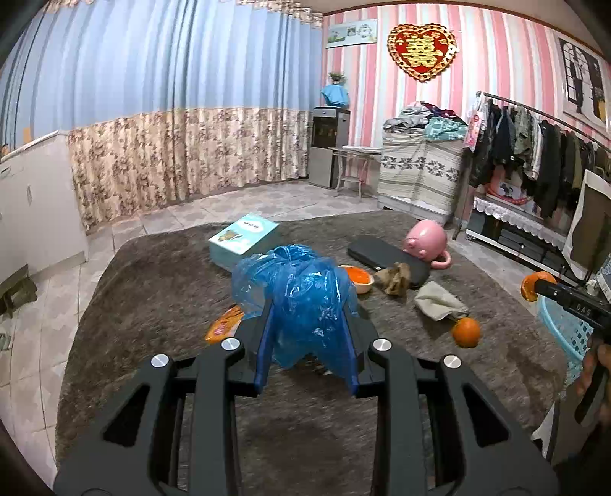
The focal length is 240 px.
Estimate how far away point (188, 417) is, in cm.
12.0
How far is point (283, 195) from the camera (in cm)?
249.7
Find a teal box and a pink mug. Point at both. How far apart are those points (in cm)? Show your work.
Teal box: at (251, 235), depth ≈ 38.5 cm
Pink mug: at (425, 242), depth ≈ 40.0 cm
Difference in the image plane ≈ 31.3 cm
Depth difference = 40.0 - 38.5 = 1.5 cm
Straight-line distance = √(difference in the image plane² + depth difference²) = √(31.3² + 1.5²) = 31.3 cm
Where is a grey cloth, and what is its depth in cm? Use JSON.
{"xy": [438, 303], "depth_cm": 29.5}
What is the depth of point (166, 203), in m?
2.031
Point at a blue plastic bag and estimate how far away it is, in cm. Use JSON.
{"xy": [308, 290], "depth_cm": 11.1}
